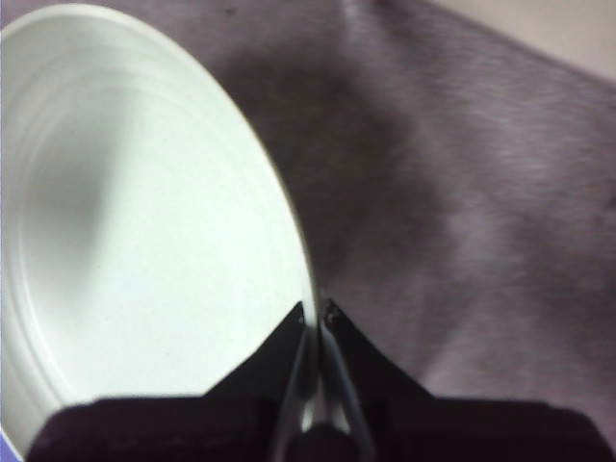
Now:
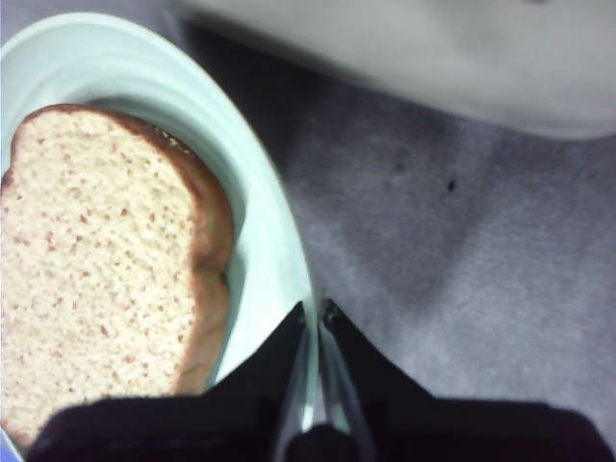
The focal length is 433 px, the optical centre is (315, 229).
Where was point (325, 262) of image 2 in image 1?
[489, 299]
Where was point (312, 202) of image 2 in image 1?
[488, 221]
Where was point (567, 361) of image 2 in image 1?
out of view
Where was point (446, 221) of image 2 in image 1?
out of view
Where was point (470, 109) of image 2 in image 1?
out of view
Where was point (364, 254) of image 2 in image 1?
[547, 300]
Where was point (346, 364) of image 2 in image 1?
on the gripper
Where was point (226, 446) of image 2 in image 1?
on the gripper
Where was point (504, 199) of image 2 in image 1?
out of view
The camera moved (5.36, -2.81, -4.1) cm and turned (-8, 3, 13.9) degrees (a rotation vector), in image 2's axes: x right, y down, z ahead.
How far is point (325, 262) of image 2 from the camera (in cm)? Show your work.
Same point in image 1: (489, 299)
Lens distortion: small
Corrected for the turn = (489, 299) rotated by (8, -3, -13.9) degrees = (467, 198)
Shift in x = 467 − 325 = 142 px
Pixels from centre = 467 − 315 = 152 px
Depth = (focal length × move right − pixels from centre × move ahead) ÷ shift = (433 × 5.36 − 152 × (-4.1)) ÷ 142 = (2320.88 − (-623.2)) ÷ 142 = 2944.08 ÷ 142 = 20.7 cm
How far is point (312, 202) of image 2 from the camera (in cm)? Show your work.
Same point in image 1: (488, 221)
Lens distortion: small
Corrected for the turn = (488, 221) rotated by (8, -3, -13.9) degrees = (451, 122)
Shift in x = 451 − 312 = 139 px
Pixels from centre = 451 − 315 = 136 px
Depth = (focal length × move right − pixels from centre × move ahead) ÷ shift = (433 × 5.36 − 136 × (-4.1)) ÷ 139 = (2320.88 − (-557.6)) ÷ 139 = 2878.48 ÷ 139 = 20.7 cm
